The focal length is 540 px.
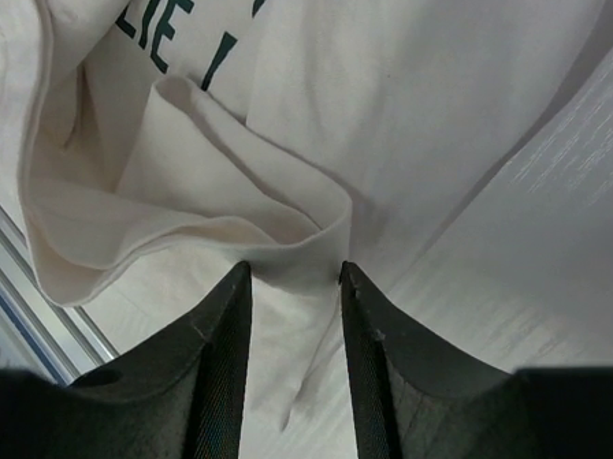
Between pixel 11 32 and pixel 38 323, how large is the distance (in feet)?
0.659

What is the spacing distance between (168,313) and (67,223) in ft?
0.195

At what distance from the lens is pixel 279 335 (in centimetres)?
18.0

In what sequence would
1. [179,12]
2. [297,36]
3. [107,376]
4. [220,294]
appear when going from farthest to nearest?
[179,12]
[297,36]
[220,294]
[107,376]

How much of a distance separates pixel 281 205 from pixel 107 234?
0.201 ft

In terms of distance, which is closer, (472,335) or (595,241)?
(595,241)

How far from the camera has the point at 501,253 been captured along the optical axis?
145 millimetres

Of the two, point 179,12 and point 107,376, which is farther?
point 179,12

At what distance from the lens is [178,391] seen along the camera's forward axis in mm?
67

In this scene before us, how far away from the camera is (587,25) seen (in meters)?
0.113

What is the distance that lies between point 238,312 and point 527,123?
8.1cm

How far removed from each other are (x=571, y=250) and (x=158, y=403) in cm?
11.4

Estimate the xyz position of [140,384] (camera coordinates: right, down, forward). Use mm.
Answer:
(-22, 21, 72)

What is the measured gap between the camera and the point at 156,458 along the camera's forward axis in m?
0.054

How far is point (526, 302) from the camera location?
5.73 inches

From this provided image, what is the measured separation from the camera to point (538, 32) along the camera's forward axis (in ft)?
0.392

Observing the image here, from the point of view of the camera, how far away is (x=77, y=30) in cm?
18.5

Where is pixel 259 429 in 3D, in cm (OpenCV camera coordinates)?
(-2.0, 8.5, 22.9)

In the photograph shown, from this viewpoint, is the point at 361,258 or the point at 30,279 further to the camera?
the point at 30,279

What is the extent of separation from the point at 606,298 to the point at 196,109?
13.4 cm

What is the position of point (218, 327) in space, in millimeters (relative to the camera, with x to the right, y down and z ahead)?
(-16, 18, 99)

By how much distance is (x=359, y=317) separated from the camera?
0.109 m

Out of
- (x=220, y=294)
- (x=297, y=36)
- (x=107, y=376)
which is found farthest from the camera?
(x=297, y=36)
